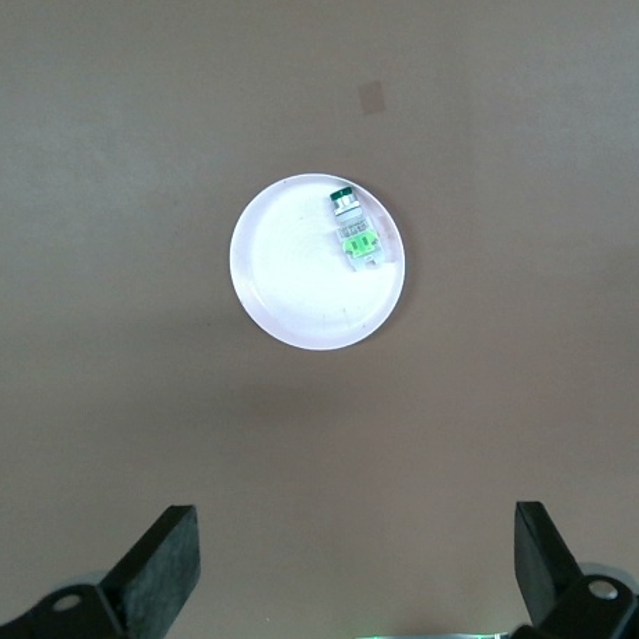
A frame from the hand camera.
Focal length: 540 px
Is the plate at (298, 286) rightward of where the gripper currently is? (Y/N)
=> N.
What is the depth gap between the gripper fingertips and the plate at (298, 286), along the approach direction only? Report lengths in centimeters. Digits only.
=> 42.6
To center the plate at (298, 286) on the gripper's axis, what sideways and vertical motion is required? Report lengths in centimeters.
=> 9.4 to the left / 5.4 up
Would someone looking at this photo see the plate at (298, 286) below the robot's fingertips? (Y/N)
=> N.
